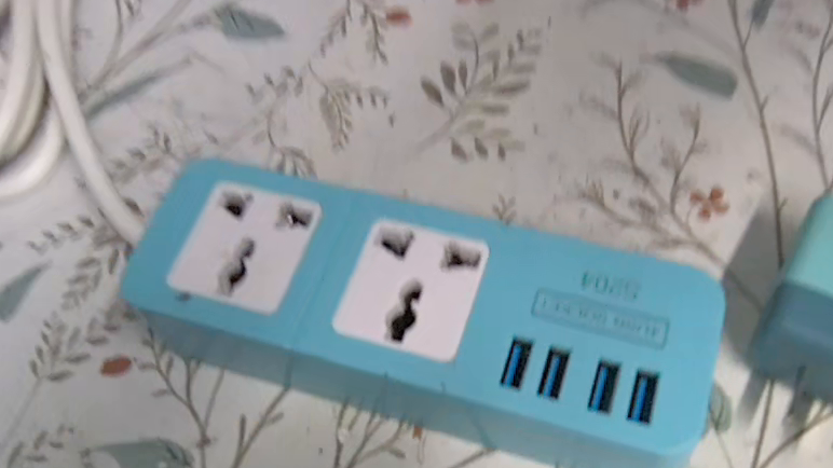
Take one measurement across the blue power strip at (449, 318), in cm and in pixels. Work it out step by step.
Physical size ≈ 15.6 cm
Opposite edges: (146, 234), (711, 391)
Size in the image = √((711 - 146)² + (391 - 234)²) = 586 px
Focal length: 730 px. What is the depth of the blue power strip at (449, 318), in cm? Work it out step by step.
Distance = focal length · physical size / size in the image = 730 · 15.6 / 586 = 19.4 cm
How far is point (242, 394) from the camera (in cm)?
21.4
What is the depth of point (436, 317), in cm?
18.6
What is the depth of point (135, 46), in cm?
28.3
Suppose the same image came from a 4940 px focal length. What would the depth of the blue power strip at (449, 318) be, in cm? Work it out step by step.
Distance = focal length · physical size / size in the image = 4940 · 15.6 / 586 = 131.5 cm
